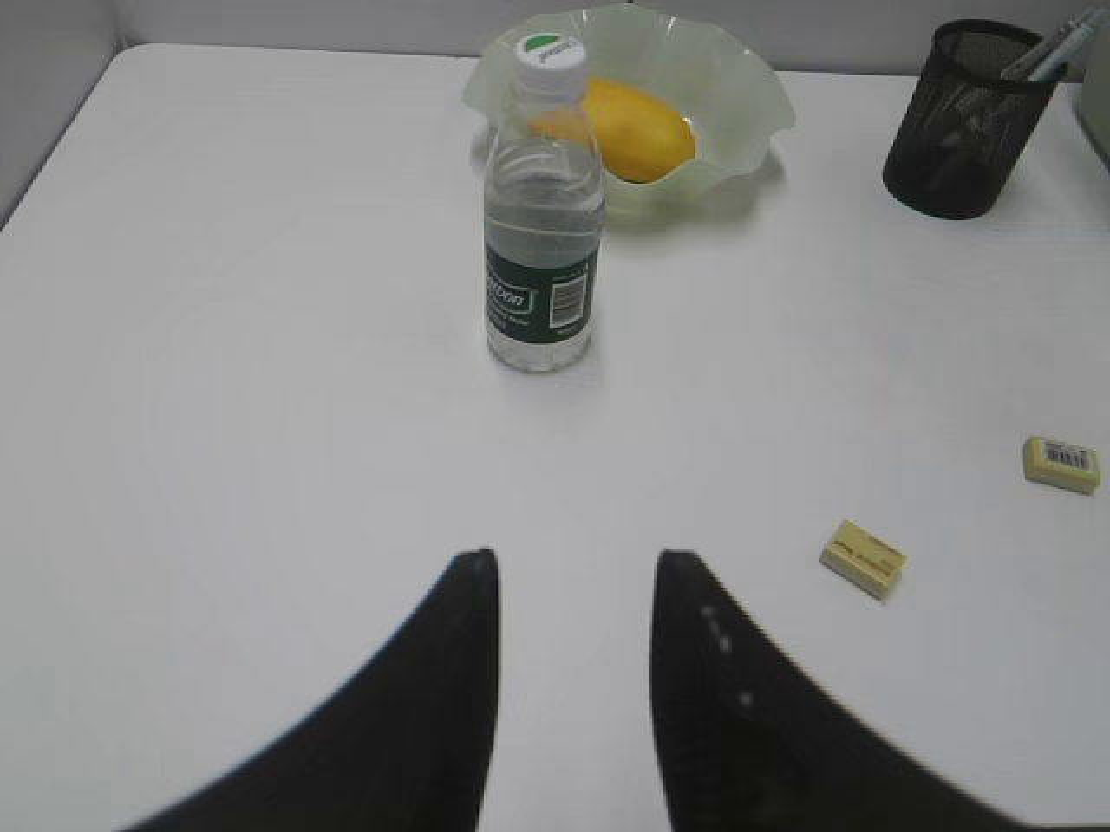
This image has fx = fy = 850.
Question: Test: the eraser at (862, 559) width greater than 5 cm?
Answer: No.

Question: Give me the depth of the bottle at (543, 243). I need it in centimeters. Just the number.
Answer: 40.1

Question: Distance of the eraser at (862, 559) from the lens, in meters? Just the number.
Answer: 0.391

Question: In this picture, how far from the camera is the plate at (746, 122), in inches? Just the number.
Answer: 23.8

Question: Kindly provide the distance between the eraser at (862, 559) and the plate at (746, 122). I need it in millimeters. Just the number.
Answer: 340

